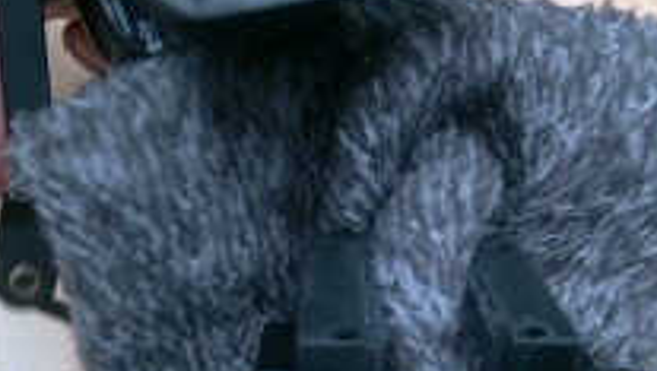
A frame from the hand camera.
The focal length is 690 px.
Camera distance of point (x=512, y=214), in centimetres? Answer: 9.9
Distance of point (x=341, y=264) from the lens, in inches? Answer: 3.5
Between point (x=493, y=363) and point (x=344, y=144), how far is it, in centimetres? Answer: 3.6
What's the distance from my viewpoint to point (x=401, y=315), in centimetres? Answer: 8.6
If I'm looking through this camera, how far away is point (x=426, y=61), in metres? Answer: 0.098
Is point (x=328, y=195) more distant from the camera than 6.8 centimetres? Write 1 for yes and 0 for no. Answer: 1
